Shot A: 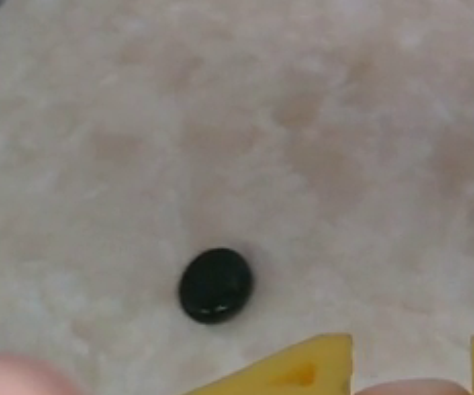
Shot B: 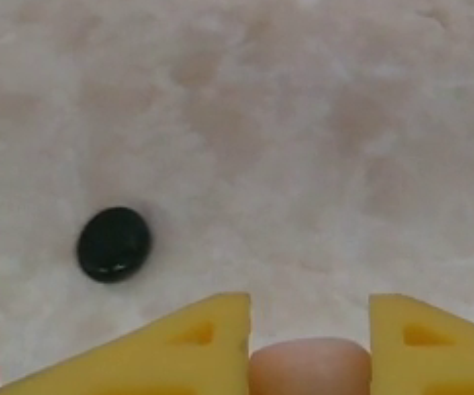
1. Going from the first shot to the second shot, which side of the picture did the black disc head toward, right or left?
Left
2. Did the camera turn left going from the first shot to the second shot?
No
